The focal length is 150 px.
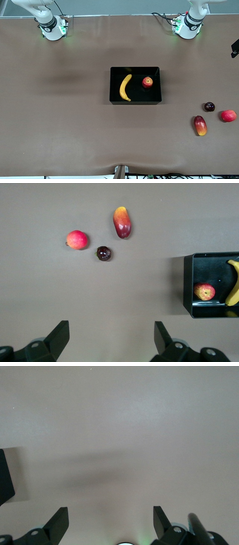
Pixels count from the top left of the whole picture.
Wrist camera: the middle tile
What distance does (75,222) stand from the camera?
610 mm

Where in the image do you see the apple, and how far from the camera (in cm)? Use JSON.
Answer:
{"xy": [204, 291], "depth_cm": 55.4}

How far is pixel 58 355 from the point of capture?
0.418 ft

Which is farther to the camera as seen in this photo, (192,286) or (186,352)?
(192,286)

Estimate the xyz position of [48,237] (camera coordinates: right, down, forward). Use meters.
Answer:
(-0.313, -0.158, 0.623)

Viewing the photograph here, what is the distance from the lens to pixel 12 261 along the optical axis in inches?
25.28

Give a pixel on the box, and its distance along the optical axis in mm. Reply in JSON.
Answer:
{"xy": [187, 287], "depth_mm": 565}

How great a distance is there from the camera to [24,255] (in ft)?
2.089

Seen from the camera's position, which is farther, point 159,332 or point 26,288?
point 26,288

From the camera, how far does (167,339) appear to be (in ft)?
0.383

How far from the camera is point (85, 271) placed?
634mm

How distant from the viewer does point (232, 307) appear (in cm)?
60.9

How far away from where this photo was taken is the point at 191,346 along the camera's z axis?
653mm

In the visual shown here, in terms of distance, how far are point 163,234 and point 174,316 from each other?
1.179 ft

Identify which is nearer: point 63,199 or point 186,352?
point 186,352

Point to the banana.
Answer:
(234, 291)

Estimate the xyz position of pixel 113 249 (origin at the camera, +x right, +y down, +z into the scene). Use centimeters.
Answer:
(-3.0, -10.3, 61.6)

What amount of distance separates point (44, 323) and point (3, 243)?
40.1cm

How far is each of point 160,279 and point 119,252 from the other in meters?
0.212

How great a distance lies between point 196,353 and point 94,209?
0.615m
